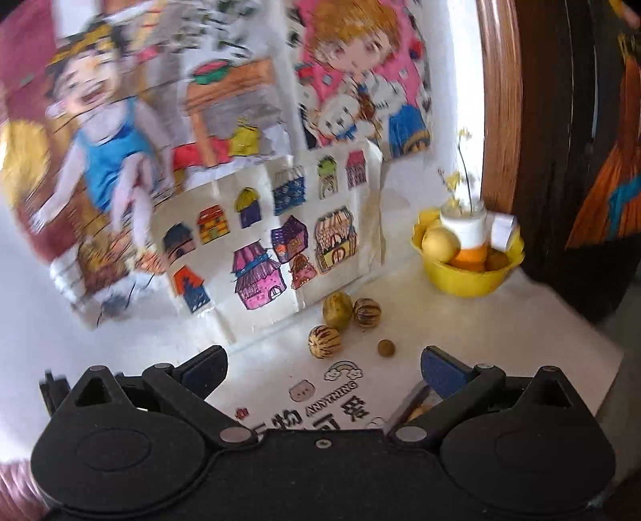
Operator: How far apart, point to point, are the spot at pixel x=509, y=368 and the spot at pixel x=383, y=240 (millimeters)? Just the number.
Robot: 322
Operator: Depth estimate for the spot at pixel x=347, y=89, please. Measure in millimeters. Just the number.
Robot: 366
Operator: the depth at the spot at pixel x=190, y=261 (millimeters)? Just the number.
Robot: 376
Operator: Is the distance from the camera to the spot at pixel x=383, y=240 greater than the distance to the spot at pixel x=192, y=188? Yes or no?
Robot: yes
